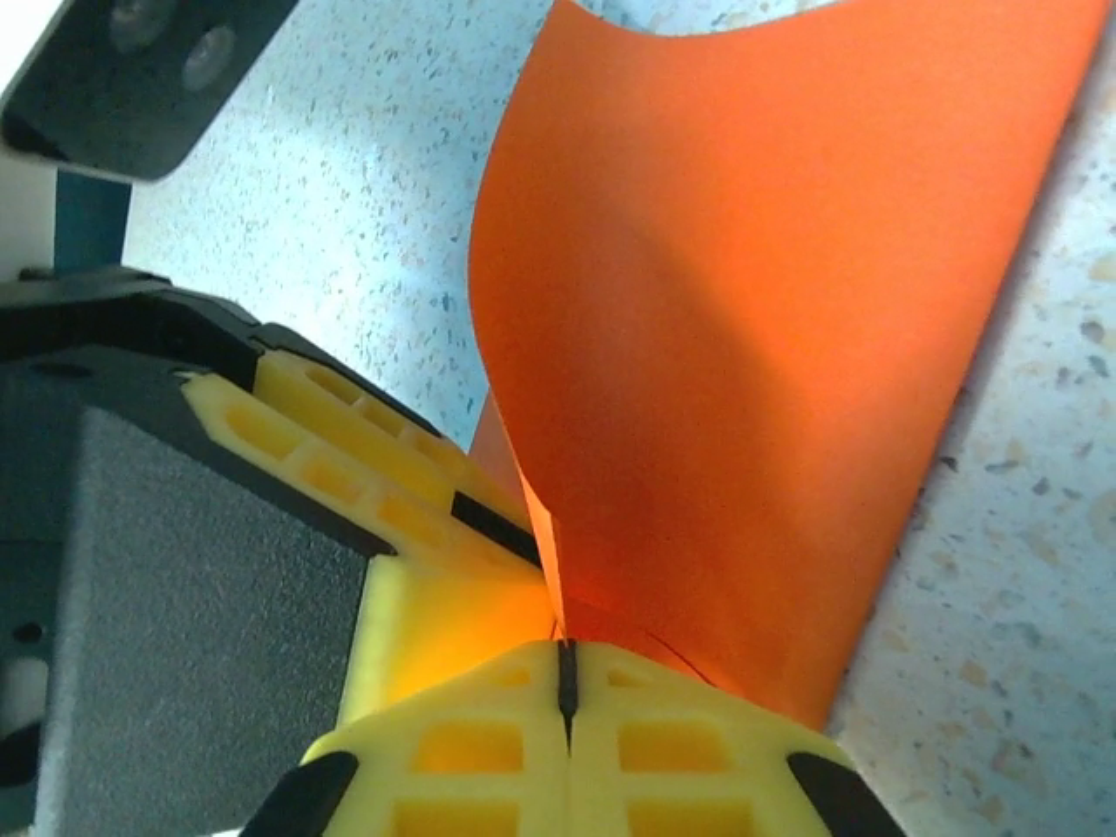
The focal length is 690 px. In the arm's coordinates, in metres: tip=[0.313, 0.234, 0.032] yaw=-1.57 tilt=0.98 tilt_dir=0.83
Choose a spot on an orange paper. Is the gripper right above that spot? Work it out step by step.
Orange paper: pixel (745, 236)
Going straight down, the gripper lands at: (676, 655)
Gap right in the image ~ 0.017 m
Gap up in the image ~ 0.063 m
Image right, in the arm's axes = (cos(yaw), sin(yaw)) = (cos(-1.57), sin(-1.57)) = (0.001, -1.000)
Image up, in the arm's axes = (-sin(yaw), cos(yaw)) = (1.000, 0.001)
Move = gap right * image right + gap up * image up = 0.017 * (0.001, -1.000) + 0.063 * (1.000, 0.001) = (0.063, -0.017) m
New position = tip + move = (0.313, 0.234) + (0.063, -0.017) = (0.376, 0.217) m
Distance to move = sqrt(0.063**2 + (-0.017)**2) = 0.065 m
Lined up (within 0.02 m)? 0.065 >= 0.02, so no
